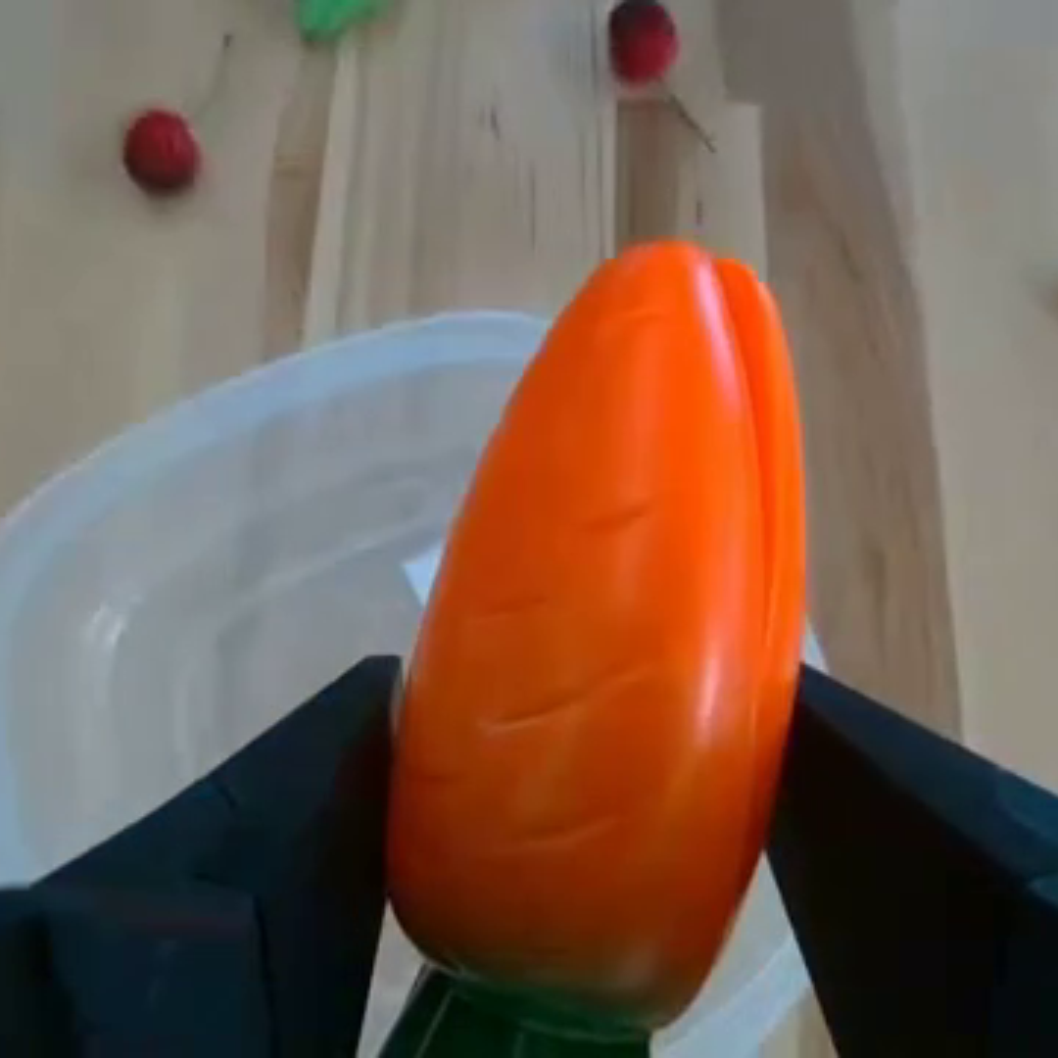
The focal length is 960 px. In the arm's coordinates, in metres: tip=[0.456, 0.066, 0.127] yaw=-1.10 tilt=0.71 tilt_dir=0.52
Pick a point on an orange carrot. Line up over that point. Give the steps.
Orange carrot: at (609, 636)
Where the gripper would land: (583, 696)
Offset right in the image: about 0.001 m
Offset up in the image: about 0.000 m
Image right, in the arm's axes = (cos(yaw), sin(yaw)) = (cos(-1.10), sin(-1.10)) = (0.454, -0.891)
Image up, in the arm's axes = (-sin(yaw), cos(yaw)) = (0.891, 0.454)
Move = offset right * image right + offset up * image up = 0.001 * (0.454, -0.891) + 0.000 * (0.891, 0.454) = (0.000, -0.001) m
Goal = tip + move = (0.456, 0.066) + (0.000, -0.001) = (0.456, 0.065) m
Length of the move = sqrt(0.000^2 + (-0.001)^2) = 0.001 m
Lined up to begin with (within 0.02 m)? 0.001 < 0.02, so yes
